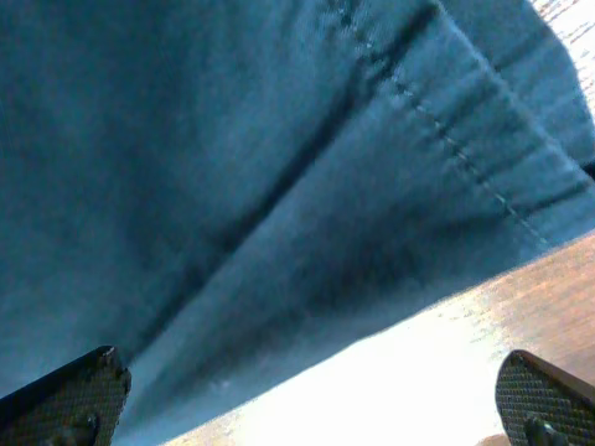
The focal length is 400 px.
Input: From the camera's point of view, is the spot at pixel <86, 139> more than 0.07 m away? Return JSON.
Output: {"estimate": true}
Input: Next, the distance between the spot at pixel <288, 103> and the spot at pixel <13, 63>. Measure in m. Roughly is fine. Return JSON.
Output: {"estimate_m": 0.06}
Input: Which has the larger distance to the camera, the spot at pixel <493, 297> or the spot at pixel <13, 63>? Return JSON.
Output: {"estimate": "spot at pixel <493, 297>"}
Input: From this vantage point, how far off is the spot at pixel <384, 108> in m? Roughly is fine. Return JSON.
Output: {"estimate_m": 0.08}
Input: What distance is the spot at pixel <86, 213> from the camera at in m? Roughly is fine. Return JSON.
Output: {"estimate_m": 0.11}
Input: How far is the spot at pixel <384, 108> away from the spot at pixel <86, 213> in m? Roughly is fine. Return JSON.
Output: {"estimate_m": 0.09}
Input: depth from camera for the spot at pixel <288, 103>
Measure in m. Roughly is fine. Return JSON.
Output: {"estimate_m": 0.09}
